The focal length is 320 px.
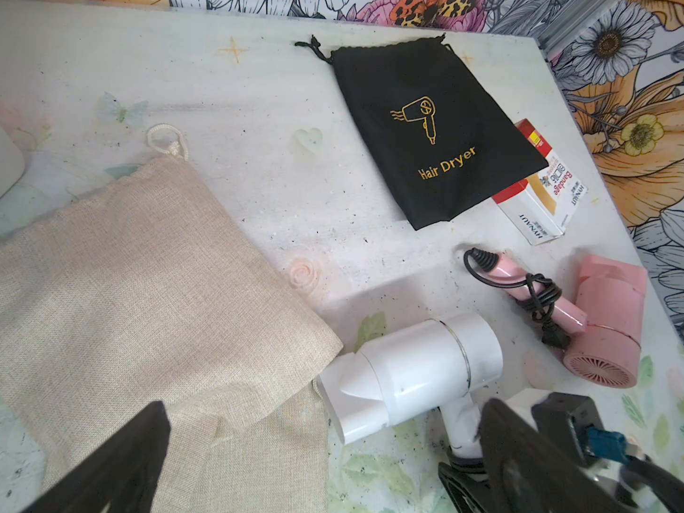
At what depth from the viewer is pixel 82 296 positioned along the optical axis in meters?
0.256

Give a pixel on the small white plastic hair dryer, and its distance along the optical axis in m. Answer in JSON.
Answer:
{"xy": [415, 368], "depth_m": 0.291}

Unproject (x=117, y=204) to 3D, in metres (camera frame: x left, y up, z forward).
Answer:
(0.206, 0.045, 0.282)

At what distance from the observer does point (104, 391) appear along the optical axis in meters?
0.243

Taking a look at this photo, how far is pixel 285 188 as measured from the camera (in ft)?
1.139

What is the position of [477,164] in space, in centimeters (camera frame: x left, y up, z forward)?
(-17.2, 11.2, 40.9)

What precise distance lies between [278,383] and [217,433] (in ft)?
0.195

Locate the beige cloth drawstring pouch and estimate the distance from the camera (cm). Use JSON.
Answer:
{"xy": [120, 285], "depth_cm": 26.7}

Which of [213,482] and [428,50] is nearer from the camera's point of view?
[213,482]

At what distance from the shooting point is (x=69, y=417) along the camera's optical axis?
0.765 ft

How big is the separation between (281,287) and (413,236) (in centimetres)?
17.4

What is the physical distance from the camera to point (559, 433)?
0.216 m

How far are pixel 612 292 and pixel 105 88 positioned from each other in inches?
24.53

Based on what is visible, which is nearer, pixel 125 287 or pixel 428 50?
pixel 125 287

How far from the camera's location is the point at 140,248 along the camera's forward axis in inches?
11.02

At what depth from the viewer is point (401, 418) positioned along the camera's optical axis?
0.289m

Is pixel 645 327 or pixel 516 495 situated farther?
pixel 645 327

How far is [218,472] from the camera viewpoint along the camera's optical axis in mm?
260

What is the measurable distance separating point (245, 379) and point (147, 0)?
0.414 metres
